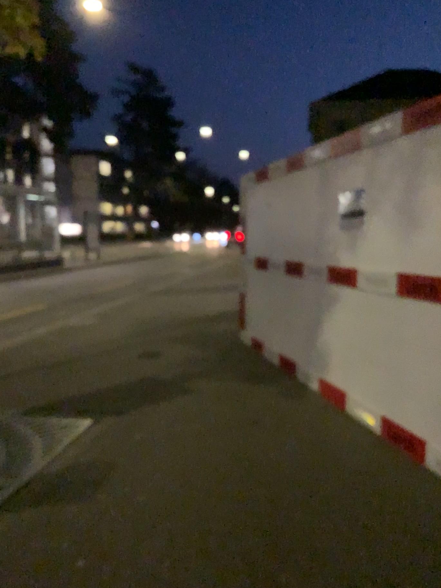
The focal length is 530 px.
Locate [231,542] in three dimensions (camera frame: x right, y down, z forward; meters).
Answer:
(0.05, 1.11, 2.36)

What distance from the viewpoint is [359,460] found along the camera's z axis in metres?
3.17

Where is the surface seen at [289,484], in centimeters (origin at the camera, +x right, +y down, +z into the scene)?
(38, 104, 289)

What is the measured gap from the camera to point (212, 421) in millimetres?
3895

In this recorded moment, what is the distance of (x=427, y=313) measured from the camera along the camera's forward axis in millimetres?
3105

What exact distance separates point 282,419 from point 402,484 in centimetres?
120

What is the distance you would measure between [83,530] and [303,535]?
102cm

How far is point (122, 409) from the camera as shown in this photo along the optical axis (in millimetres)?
4181

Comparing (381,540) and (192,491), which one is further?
(192,491)

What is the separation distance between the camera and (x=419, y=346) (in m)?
3.17

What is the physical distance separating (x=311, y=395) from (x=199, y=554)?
2.46m

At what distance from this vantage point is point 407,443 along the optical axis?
3.25 metres

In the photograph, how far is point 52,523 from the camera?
2.55 metres

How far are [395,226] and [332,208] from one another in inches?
35.9

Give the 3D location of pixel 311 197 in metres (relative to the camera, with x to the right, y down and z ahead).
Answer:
(0.79, -0.85, 4.59)

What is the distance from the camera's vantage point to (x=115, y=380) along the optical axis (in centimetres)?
498

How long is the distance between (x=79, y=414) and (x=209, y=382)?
129cm

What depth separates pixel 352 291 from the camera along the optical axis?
394cm

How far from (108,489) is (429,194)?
2440 millimetres
